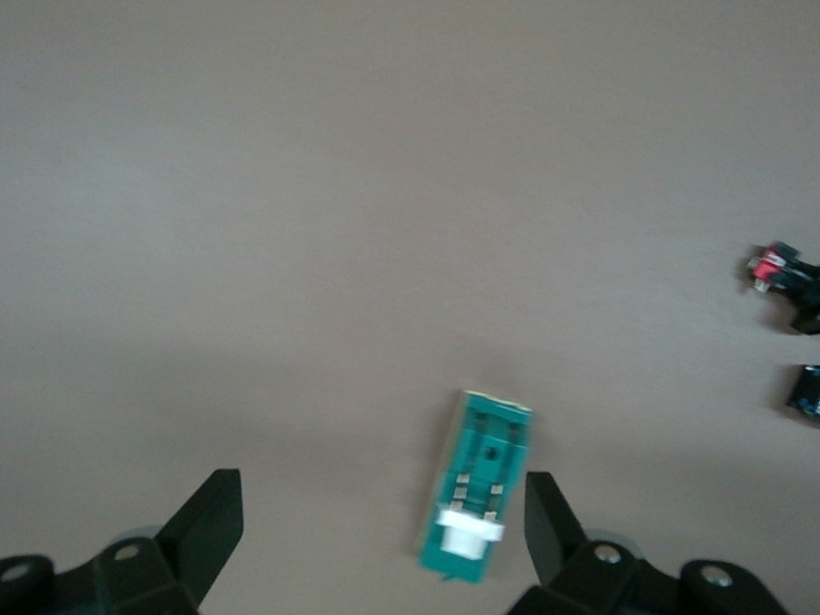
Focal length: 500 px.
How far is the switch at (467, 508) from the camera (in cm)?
32.6
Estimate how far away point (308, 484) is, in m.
0.36
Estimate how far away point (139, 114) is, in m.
0.37
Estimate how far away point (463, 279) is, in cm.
36.0
